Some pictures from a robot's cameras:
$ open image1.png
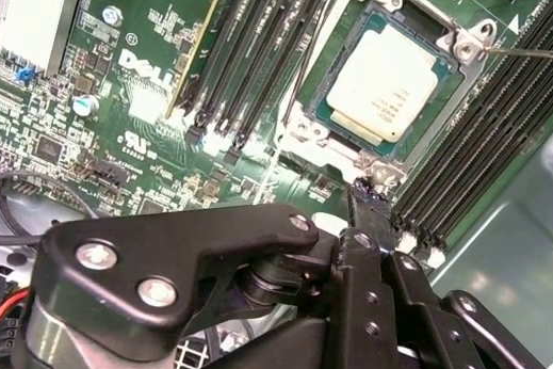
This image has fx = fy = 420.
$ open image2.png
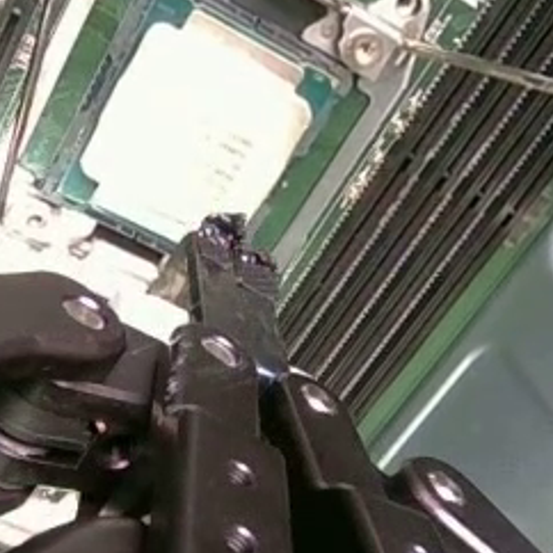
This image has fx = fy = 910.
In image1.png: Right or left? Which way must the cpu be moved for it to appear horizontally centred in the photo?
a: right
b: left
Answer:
b: left
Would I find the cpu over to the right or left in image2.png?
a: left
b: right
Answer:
a: left
